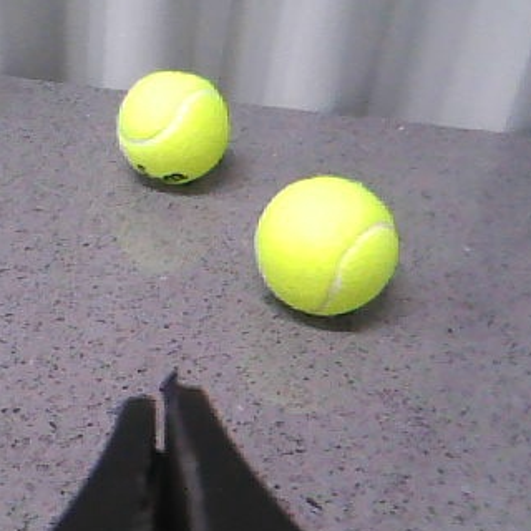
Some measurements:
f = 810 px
How far should the jaws open to grab the tennis ball at <327, 241>? Answer: 65 millimeters
what is distance of the tennis ball at <327, 241> to the camera Answer: 366 millimeters
